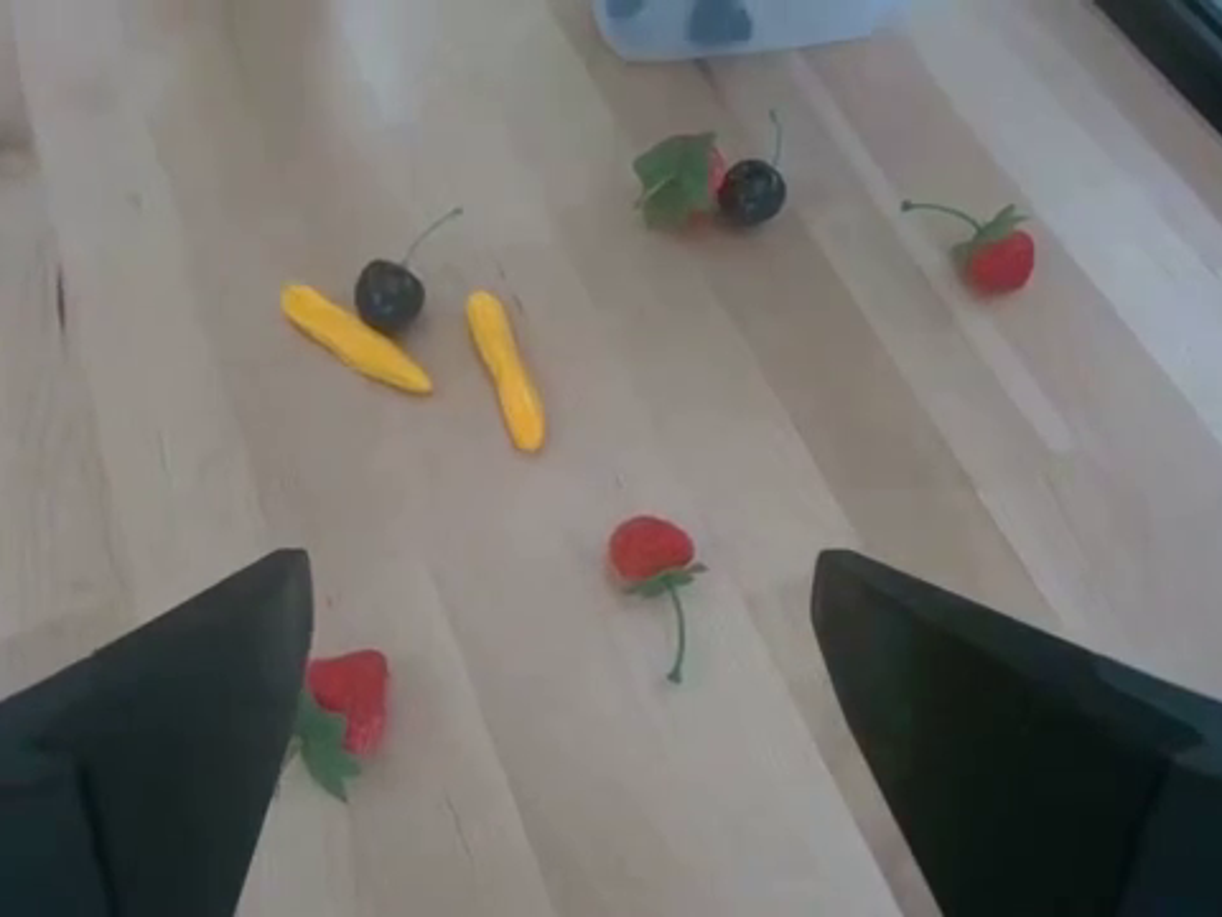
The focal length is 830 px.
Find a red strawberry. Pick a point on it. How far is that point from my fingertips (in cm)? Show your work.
Where the fingertips would meet: at (584, 594), depth ≈ 10.9 cm
Red strawberry: at (347, 678), depth ≈ 24.0 cm
Forward = object depth − fingertip depth = 24.0 − 10.9 = 13.1 cm
Right of the fingertips ≈ -5.6 cm
Down from the fingertips ≈ 4.7 cm
Distance = √(forward² + right² + down²) = √(13.1² + (-5.6)² + 4.7²) = 15.0 cm
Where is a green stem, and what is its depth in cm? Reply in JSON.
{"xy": [456, 212], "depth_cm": 33.6}
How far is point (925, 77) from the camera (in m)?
0.366
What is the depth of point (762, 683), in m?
0.263
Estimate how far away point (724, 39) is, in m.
0.369
